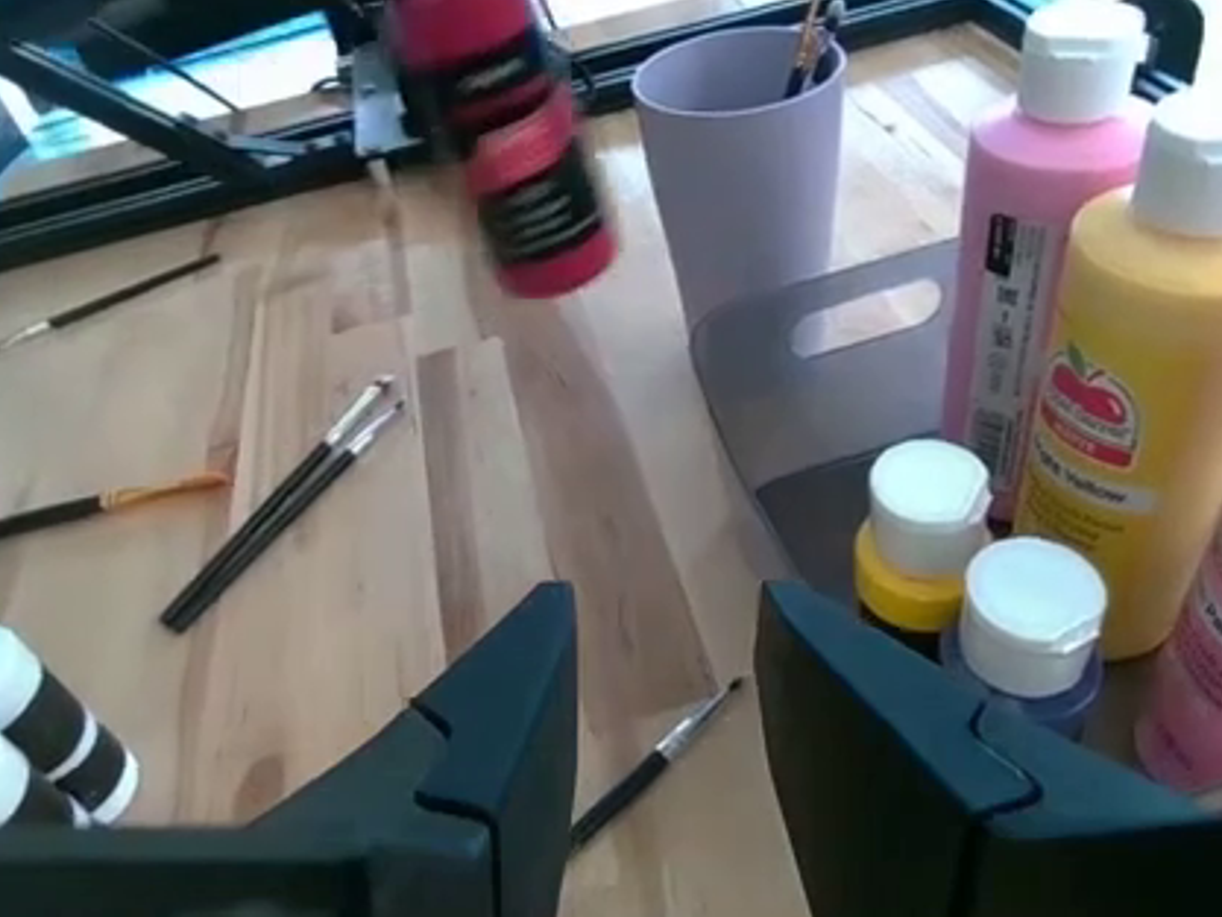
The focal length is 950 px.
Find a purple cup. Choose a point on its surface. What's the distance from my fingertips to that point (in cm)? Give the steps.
Where the fingertips would meet: pixel (682, 612), depth ≈ 10.9 cm
Purple cup: pixel (737, 142), depth ≈ 35.0 cm
Ahead = object depth − fingertip depth = 35.0 − 10.9 = 24.1 cm
Right of the fingertips ≈ 4.4 cm
Down from the fingertips ≈ -13.2 cm
Distance = √(ahead² + right² + down²) = √(24.1² + 4.4² + (-13.2)²) = 27.8 cm
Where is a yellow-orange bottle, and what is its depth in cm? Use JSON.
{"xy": [1194, 250], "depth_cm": 20.1}
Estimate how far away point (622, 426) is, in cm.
40.9
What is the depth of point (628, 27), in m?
0.727
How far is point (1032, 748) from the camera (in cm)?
6.6
